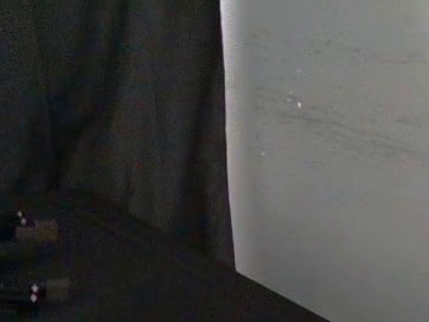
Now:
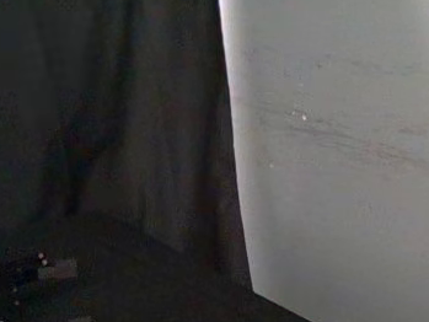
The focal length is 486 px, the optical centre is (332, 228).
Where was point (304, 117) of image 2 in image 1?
[299, 104]
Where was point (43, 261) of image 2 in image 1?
[22, 219]
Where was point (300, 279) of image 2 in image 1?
[286, 271]
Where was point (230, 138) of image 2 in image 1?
[222, 121]
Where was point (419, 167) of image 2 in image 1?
[414, 158]
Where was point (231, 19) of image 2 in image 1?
[230, 1]
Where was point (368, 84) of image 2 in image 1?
[366, 72]
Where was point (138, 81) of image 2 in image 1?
[131, 58]
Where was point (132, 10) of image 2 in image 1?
out of view
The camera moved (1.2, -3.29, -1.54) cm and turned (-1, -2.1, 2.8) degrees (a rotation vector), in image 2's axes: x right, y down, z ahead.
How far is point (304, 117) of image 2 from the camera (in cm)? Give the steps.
Same point in image 1: (299, 104)
Lens distortion: small
Without the rotation = (299, 104) rotated by (1, 2.1, -2.8) degrees = (311, 97)
Parallax in y = 97 - 117 = -20 px
Pixels from centre = 97 - 228 = -131 px
Depth = (focal length * move down - pixels from centre * move ahead) / parallax = (486 * (-3.29) - (-131) * (-1.54)) / (-20) = (-1598.94 - 201.74) / (-20) = -1800.68 / (-20) = 90.0 cm
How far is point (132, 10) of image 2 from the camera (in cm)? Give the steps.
Same point in image 1: out of view, so can't triangulate
Depth by eye: about 84.5 cm
